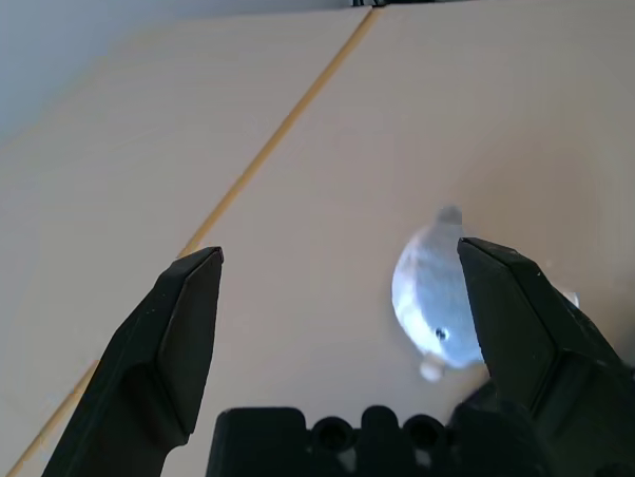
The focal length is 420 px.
### How far off is point column 158, row 431 from whoever took this picture? Answer in m.
0.085 m

### Depth to point column 143, row 453, please. Answer in m.
0.079 m

### what is distance of point column 391, row 451 to the camera
Answer in m.
0.060 m

### Give me the direct distance from point column 158, row 431 to point column 168, row 341. Answer in m.
0.019 m

### Point column 168, row 341 is how far from the camera? Answer in m.
0.083 m

### i need the depth for point column 458, row 331
Answer in m.
0.248 m

### Find the distance between point column 148, row 435 and the camera. Answer in m.
0.081 m

